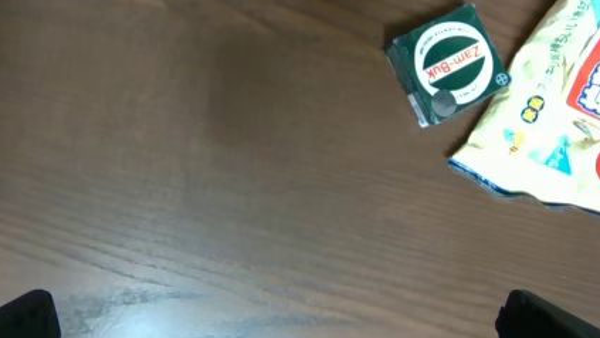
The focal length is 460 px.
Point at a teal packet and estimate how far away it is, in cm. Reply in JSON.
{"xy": [443, 56], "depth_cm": 30.4}
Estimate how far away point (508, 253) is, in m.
0.33
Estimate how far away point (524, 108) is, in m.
0.31
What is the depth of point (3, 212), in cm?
28.7
